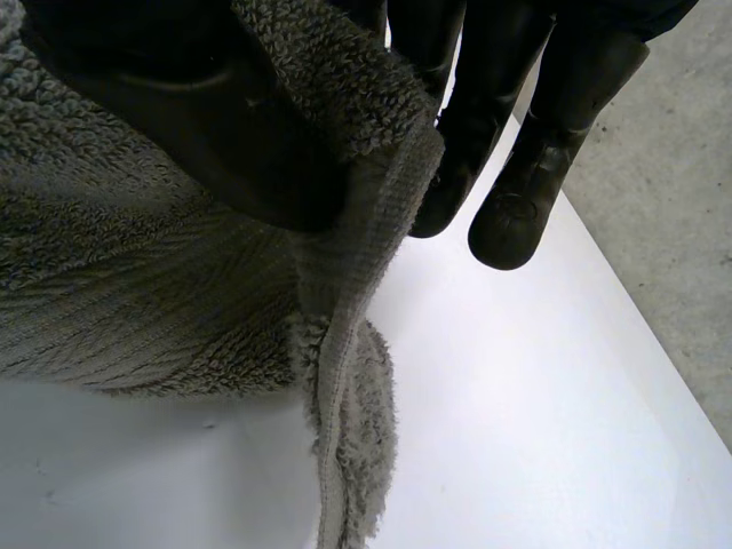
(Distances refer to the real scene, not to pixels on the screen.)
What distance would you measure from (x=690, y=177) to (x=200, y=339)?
56.4cm

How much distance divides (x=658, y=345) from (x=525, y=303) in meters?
0.314

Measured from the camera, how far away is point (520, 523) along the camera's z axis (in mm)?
220

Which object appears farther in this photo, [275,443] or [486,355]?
[486,355]

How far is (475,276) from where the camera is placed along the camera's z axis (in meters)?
0.308

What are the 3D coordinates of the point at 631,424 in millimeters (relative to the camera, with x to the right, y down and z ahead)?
(220, 126, 363)

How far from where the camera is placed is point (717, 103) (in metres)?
0.473

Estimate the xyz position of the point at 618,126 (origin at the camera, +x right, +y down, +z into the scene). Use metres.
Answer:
(0.305, -0.172, 0.532)

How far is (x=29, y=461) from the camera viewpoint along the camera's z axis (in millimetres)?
113

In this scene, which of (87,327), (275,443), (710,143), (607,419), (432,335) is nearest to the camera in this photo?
(87,327)

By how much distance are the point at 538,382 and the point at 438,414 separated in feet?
0.356

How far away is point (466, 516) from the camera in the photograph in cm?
19.9

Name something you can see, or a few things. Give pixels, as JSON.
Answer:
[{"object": "hem", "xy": [379, 195]}]

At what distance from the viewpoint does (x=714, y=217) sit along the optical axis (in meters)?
0.495

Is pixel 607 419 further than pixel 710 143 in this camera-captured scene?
No

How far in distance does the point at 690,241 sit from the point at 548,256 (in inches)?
8.75

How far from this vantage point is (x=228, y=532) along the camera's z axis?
0.438ft

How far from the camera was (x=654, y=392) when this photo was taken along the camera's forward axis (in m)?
0.441
